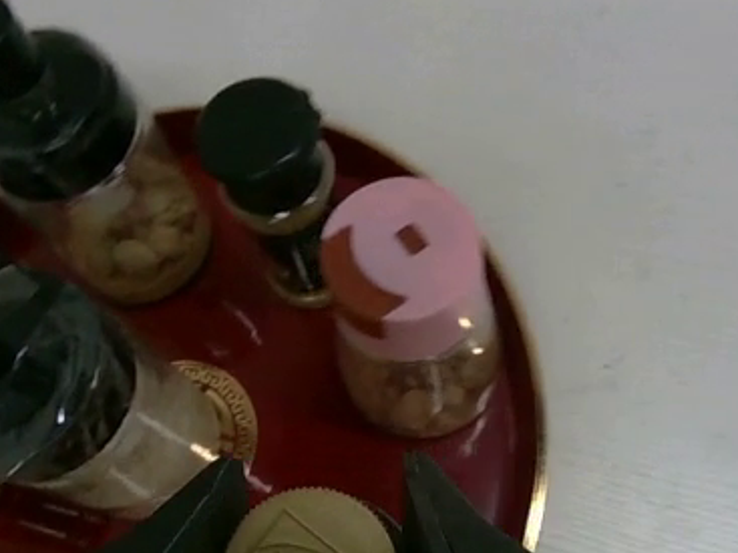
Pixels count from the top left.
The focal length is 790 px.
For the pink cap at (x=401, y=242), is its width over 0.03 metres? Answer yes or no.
yes
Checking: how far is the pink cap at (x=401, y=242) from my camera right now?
22.7 centimetres
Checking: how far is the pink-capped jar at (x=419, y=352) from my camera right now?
24.1 centimetres
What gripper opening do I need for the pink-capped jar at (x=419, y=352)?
4.7 centimetres
